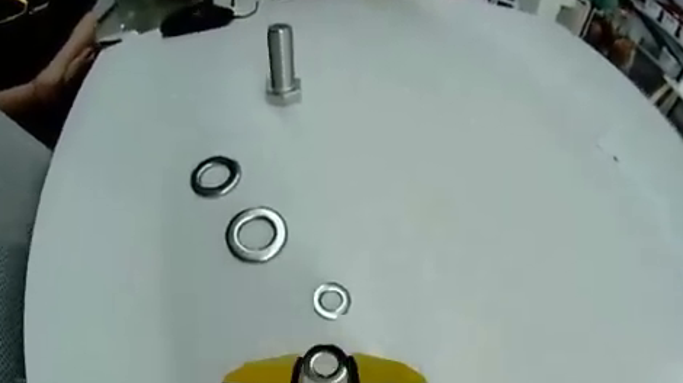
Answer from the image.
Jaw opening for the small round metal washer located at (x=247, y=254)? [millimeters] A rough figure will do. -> 36 mm.
